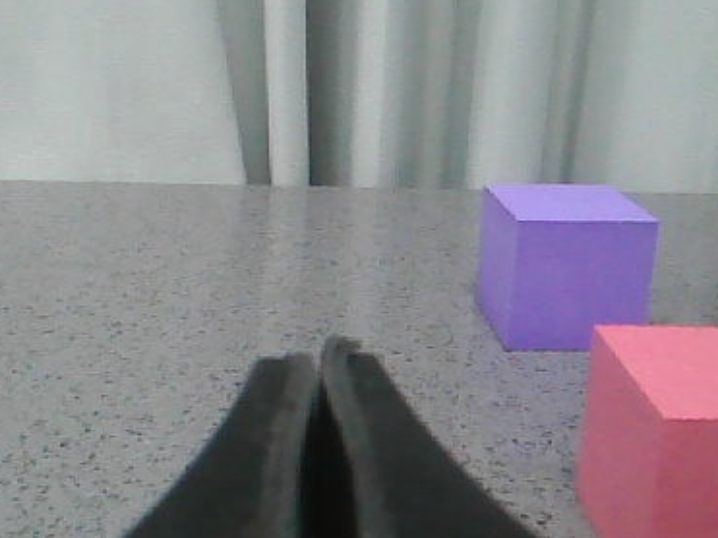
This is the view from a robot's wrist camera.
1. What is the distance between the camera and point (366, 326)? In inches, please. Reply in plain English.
Looks like 17.3 in.
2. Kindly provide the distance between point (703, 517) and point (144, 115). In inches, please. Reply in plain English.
The distance is about 19.1 in.
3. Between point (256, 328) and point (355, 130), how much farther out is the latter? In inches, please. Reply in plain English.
Close to 9.5 in.
